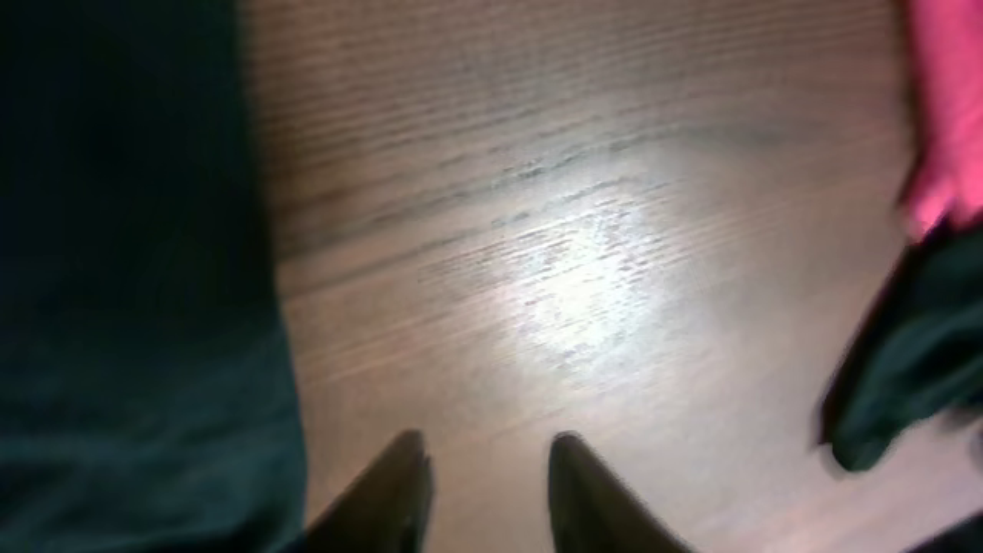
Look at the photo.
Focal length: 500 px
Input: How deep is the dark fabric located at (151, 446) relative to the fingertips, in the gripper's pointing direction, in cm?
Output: 2.0
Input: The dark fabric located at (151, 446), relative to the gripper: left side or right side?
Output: left
